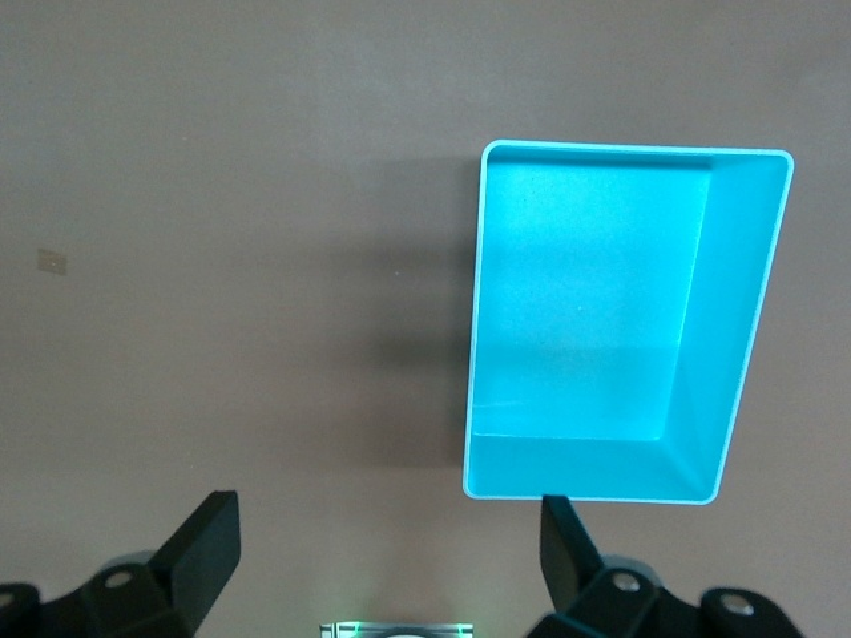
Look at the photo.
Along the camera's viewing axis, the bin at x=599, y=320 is 53.3 centimetres out.
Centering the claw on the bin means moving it 19.1 centimetres to the right and 1.7 centimetres up.
